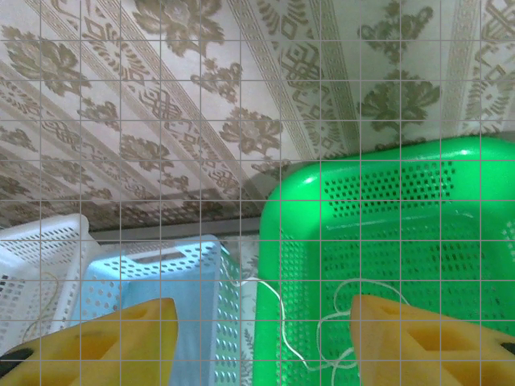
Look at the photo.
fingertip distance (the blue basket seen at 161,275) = 16 in.
